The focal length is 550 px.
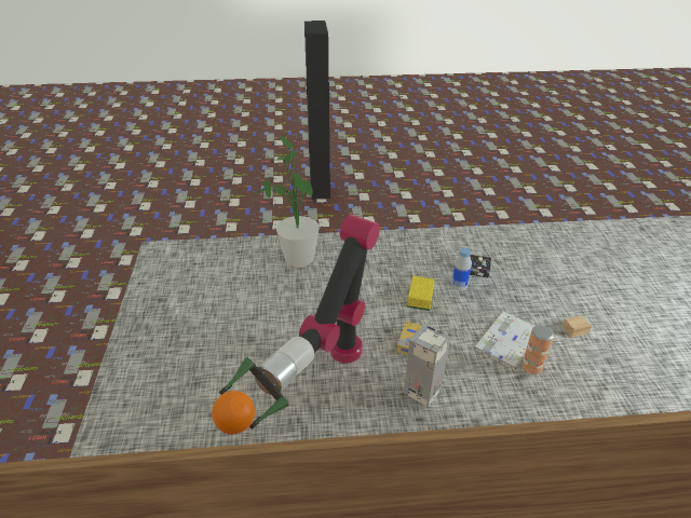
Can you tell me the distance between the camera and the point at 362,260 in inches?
52.01

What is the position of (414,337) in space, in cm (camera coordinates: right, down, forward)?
(15.8, 18.0, 127.2)

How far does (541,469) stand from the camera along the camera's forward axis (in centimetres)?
104.3

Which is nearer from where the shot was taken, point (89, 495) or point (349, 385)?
point (89, 495)

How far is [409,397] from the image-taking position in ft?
4.507

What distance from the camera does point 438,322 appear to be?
1586 millimetres

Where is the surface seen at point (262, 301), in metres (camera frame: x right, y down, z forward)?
(-0.246, 0.127, 1.649)

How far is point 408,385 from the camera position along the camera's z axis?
4.446ft

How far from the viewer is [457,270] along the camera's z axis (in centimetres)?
165.5

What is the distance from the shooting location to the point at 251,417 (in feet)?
3.405

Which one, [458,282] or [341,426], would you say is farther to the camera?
[458,282]

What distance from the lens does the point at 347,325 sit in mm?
1396

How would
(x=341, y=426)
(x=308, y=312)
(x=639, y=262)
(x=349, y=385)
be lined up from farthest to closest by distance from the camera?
1. (x=639, y=262)
2. (x=308, y=312)
3. (x=349, y=385)
4. (x=341, y=426)

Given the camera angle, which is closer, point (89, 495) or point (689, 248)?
point (89, 495)

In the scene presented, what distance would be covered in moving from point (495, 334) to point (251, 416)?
77.9cm

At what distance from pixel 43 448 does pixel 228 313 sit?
1.242m

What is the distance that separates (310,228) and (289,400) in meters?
0.586

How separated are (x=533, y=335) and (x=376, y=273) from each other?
555 millimetres

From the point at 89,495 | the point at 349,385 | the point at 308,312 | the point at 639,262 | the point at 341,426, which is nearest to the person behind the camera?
the point at 89,495

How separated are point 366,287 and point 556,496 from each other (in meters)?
0.794

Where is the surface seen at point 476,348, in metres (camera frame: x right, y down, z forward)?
(0.356, 0.242, 1.500)

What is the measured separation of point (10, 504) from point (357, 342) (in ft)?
2.712

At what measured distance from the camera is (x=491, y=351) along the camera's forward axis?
4.872 ft
